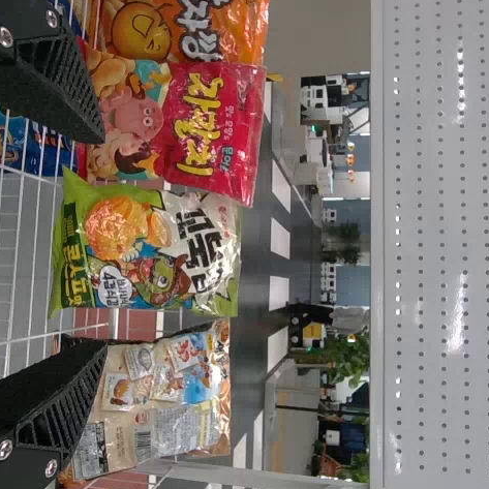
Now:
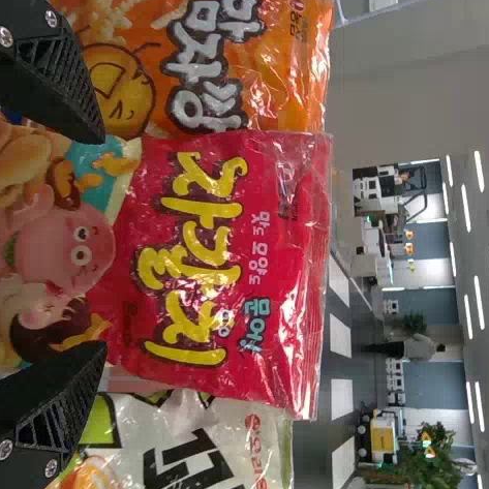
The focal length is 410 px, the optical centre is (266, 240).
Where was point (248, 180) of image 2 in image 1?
[224, 89]
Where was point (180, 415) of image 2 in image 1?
[190, 201]
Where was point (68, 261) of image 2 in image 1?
[142, 123]
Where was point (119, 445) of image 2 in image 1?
[165, 209]
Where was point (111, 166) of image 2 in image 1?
[157, 78]
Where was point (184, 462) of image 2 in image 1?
[193, 218]
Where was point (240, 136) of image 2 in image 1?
[219, 65]
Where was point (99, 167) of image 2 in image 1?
[151, 78]
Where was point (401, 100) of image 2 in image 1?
[343, 15]
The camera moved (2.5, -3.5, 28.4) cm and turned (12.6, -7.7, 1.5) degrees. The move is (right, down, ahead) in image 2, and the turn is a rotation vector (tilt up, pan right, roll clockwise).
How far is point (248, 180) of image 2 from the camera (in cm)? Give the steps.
Same point in image 1: (224, 89)
Lens distortion: small
Corrected for the turn = (224, 89) rotated by (-12.6, 7.7, -1.5) degrees = (278, 186)
Disparity in x = 278 - 248 = 30 px
Pixels from centre = 278 - 266 = 12 px
Depth = (focal length × move right - pixels from centre × move ahead) / disparity = (410 × 2.5 - 12 × 28.4) / 30 = (1025 - 340.8) / 30 = 684.2 / 30 = 22.8 cm
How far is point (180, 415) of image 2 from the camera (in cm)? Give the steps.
Same point in image 1: (190, 201)
Lens distortion: small
Corrected for the turn = (190, 201) rotated by (-12.6, 7.7, -1.5) degrees = (246, 293)
Disparity in y = 293 - 415 = -122 px
Pixels from centre = 293 - 240 = 53 px
Depth = (focal length × move down - pixels from centre × move ahead) / disparity = (410 × (-3.5) - 53 × 28.4) / (-122) = (-1435 - 1505.2) / (-122) = -2940.2 / (-122) = 24.1 cm
